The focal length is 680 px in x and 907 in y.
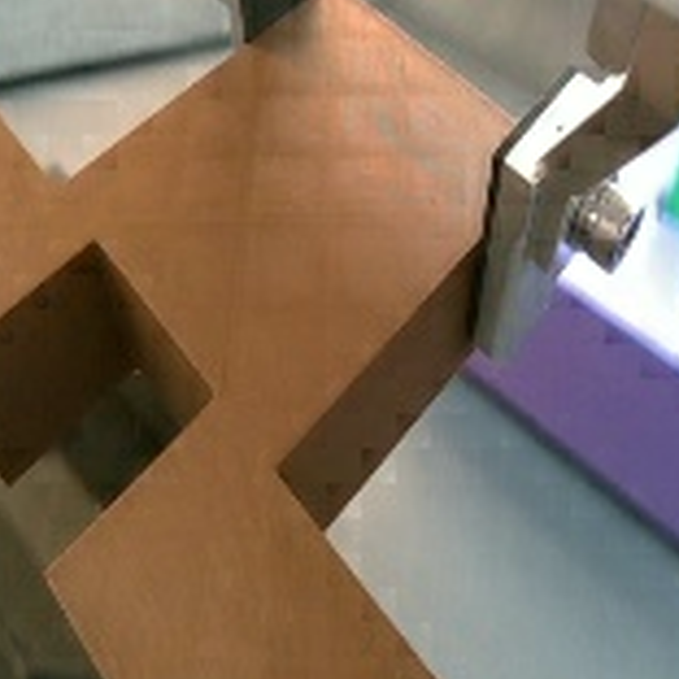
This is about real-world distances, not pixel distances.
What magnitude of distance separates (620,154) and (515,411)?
0.638 ft

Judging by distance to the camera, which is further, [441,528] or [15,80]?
[15,80]

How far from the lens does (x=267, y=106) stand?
0.463ft

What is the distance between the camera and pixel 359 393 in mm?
114

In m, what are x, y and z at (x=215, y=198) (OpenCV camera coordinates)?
(-0.024, -0.020, 0.130)

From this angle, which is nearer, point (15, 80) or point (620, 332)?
point (620, 332)

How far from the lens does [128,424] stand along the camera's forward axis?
23.1 cm

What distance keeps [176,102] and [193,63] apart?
12.76 inches

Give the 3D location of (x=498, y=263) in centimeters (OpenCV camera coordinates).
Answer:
(2.8, -1.0, 12.1)

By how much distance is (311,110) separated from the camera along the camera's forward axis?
141 mm

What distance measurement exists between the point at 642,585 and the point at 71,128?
12.43 inches

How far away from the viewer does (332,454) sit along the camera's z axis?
0.383ft

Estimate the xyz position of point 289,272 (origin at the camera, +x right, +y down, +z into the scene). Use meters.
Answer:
(-0.009, -0.009, 0.121)

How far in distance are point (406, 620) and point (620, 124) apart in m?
0.146

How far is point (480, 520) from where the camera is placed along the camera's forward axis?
24.9cm

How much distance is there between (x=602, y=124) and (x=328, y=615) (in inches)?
2.72

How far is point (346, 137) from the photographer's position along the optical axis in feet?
0.449

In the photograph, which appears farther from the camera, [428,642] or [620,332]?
[620,332]

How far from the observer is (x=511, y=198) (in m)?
0.111

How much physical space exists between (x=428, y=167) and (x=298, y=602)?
0.070m

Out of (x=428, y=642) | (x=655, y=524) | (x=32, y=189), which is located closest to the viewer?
(x=32, y=189)

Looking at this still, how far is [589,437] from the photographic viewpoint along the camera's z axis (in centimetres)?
26.8

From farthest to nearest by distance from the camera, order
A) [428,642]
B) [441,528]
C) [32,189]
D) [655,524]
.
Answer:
1. [655,524]
2. [441,528]
3. [428,642]
4. [32,189]
